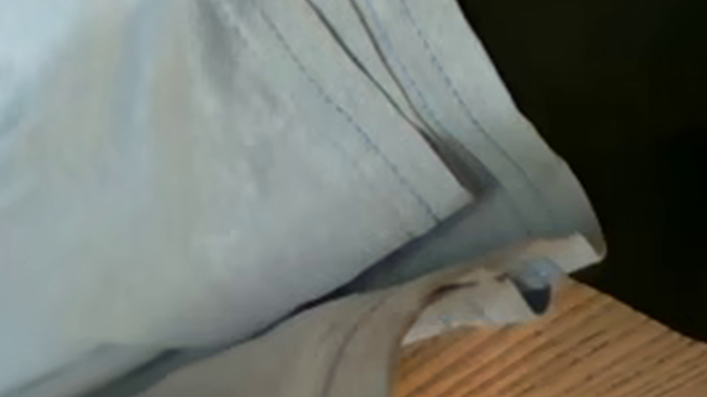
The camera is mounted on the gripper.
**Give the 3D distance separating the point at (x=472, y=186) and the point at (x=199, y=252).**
7.9 centimetres

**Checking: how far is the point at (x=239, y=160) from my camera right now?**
22.9 centimetres

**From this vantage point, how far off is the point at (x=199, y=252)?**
23.9 centimetres

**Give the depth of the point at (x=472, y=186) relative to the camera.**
21.2 centimetres

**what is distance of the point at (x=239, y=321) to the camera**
24.3 centimetres

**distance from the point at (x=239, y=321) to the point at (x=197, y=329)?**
1.4 centimetres

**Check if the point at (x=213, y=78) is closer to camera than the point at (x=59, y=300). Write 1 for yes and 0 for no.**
1

